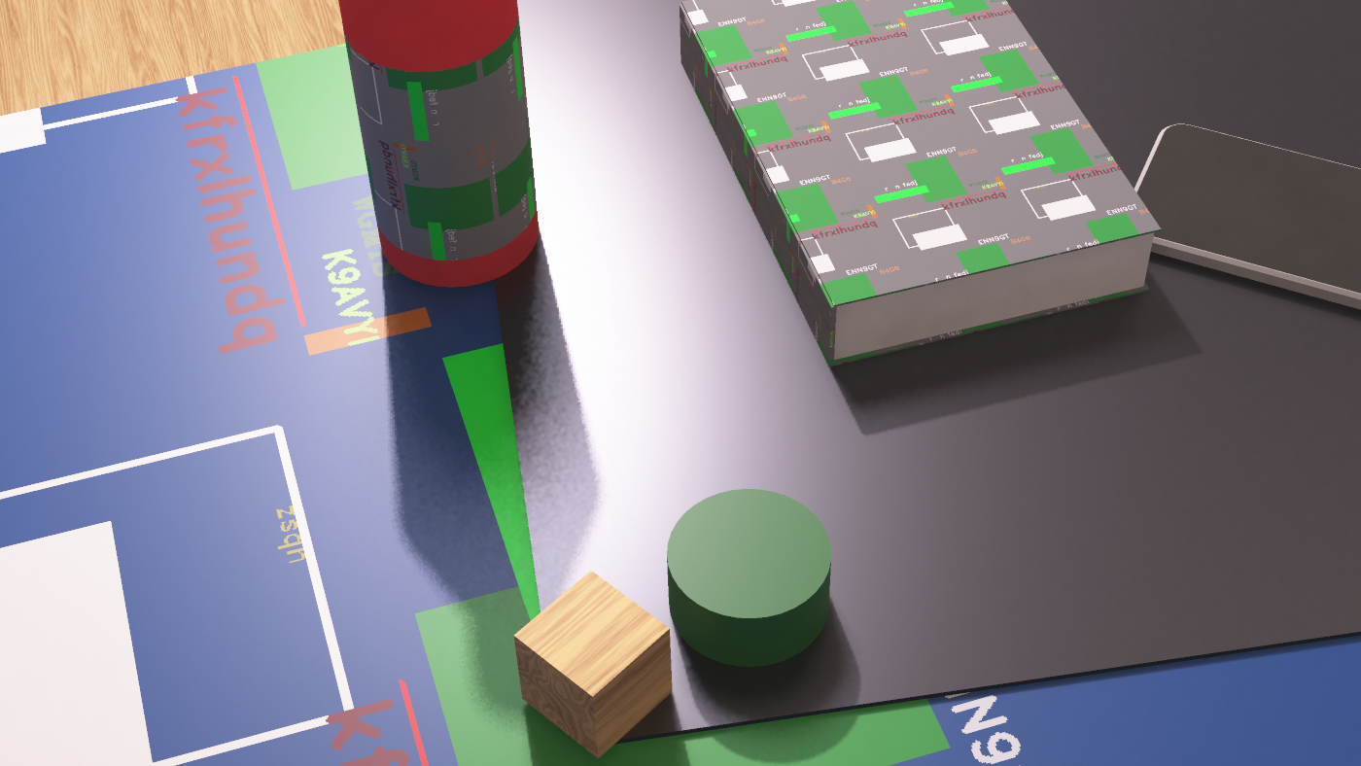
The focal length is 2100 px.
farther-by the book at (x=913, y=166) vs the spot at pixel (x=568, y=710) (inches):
6
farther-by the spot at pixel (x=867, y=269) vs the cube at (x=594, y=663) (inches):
5
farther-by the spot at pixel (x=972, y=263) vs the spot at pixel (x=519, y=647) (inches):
5
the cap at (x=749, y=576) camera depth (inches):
28
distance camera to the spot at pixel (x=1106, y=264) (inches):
32
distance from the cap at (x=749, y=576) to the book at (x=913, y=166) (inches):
8
